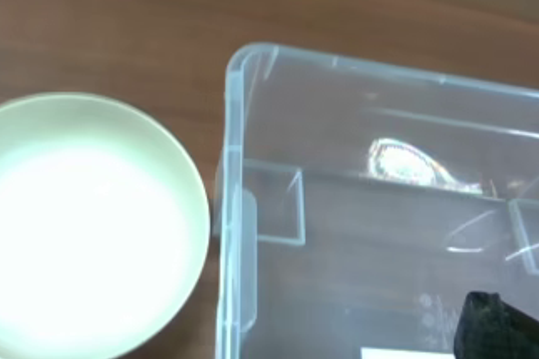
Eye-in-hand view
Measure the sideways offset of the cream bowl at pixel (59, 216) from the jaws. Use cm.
Left 10.7 centimeters.
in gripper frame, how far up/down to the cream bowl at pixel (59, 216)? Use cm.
Down 17.0 centimeters.
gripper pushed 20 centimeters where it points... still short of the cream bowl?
Yep.
